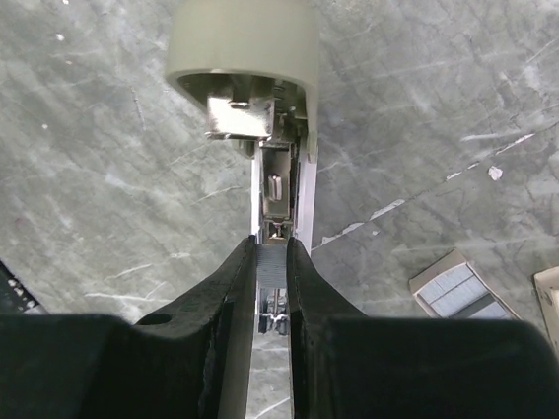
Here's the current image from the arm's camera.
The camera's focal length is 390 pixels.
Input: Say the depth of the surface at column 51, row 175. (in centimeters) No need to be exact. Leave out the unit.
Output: 20
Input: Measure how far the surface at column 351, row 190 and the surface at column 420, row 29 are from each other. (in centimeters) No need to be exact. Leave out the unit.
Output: 8
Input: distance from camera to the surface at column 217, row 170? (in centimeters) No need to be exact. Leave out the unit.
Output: 19
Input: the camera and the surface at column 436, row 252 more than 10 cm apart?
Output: yes
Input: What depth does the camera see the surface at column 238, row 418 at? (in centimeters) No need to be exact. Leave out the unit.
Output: 9
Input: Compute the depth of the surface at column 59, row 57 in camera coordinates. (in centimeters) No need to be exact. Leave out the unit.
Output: 18
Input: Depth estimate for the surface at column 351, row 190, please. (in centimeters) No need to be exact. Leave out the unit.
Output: 19
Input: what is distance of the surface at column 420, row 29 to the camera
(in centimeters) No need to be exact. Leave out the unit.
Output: 16
